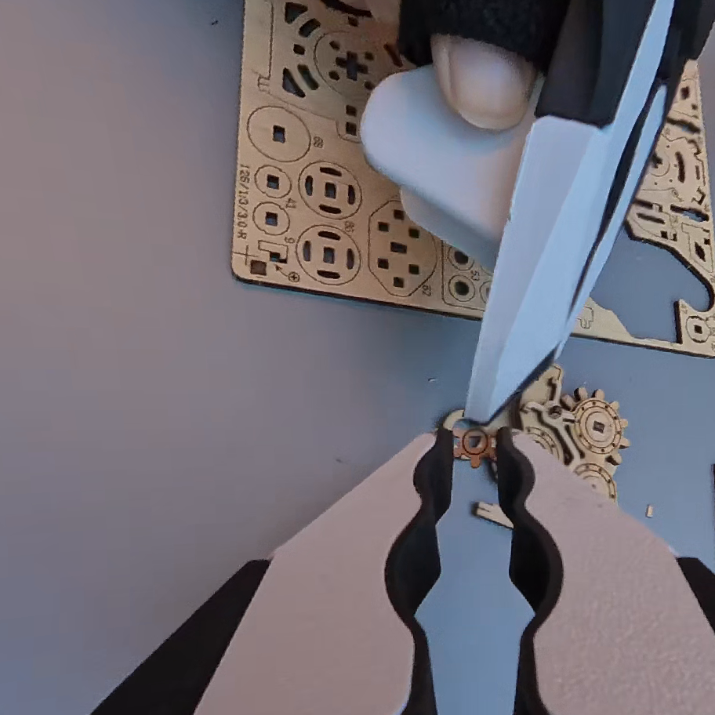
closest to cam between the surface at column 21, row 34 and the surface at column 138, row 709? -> Of the surface at column 21, row 34 and the surface at column 138, row 709, the shallower in depth is the surface at column 138, row 709.
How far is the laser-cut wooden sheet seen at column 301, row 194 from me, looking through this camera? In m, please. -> The distance between the lens and the laser-cut wooden sheet seen at column 301, row 194 is 0.21 m.
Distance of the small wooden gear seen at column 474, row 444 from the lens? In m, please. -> The small wooden gear seen at column 474, row 444 has a depth from the camera of 0.19 m.
